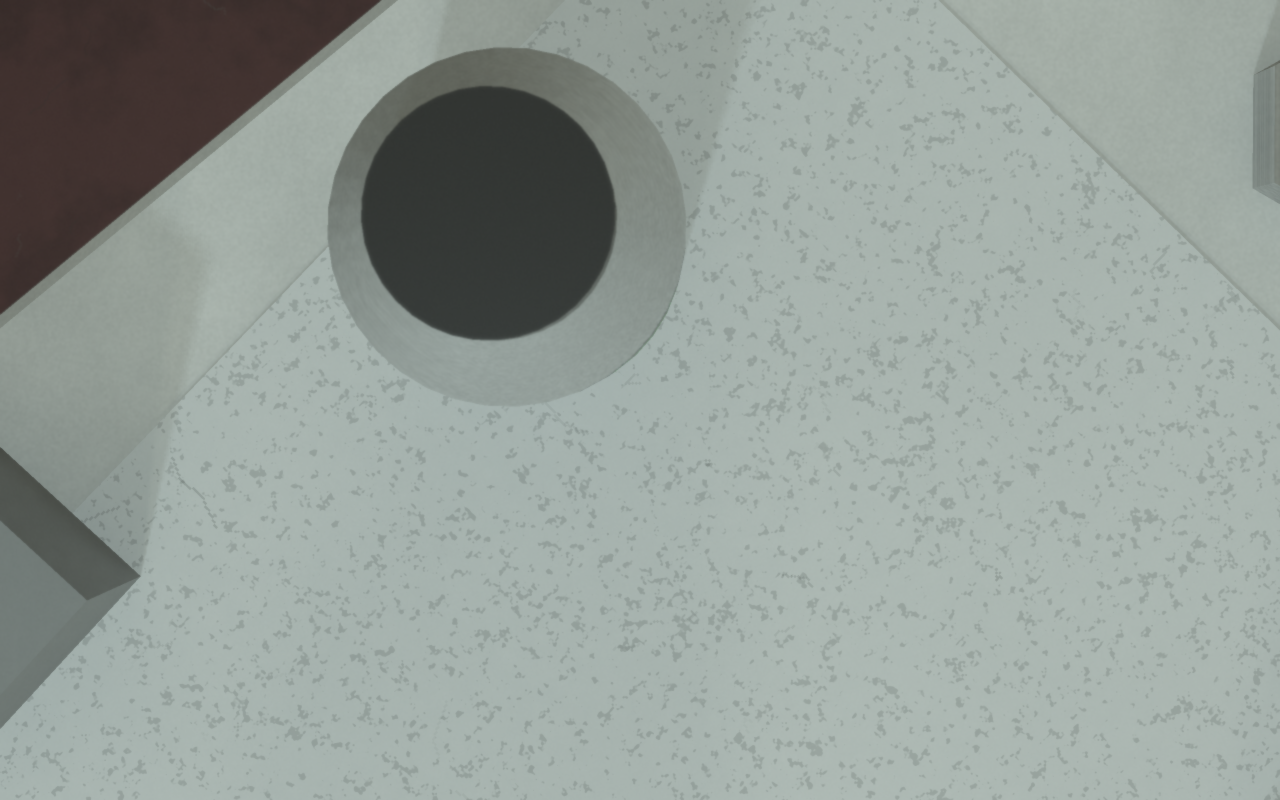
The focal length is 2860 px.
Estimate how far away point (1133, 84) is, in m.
0.469
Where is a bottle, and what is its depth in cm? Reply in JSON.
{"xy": [507, 227], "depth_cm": 33.7}
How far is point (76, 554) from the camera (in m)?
0.448
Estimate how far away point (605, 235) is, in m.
0.337
